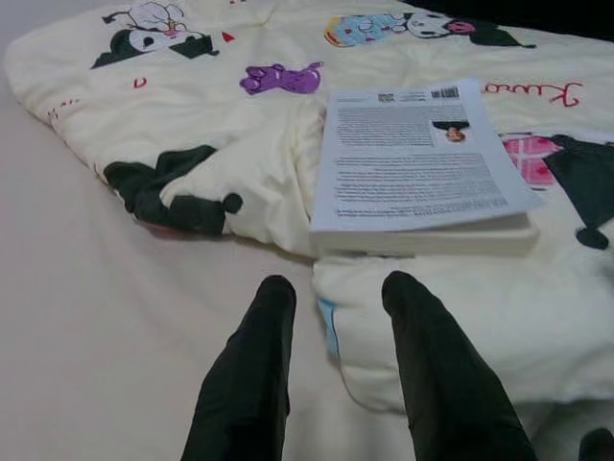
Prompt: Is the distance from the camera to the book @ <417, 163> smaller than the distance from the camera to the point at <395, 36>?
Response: Yes

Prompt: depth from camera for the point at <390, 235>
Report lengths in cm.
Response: It's about 24.8 cm away.

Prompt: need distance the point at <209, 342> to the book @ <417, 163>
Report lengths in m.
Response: approx 0.210 m

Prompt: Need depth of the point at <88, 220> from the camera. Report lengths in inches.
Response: Close to 16.6 in.

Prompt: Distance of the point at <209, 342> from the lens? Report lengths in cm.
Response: 30.5 cm or so.

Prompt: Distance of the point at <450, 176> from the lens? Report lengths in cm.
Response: 27.9 cm.

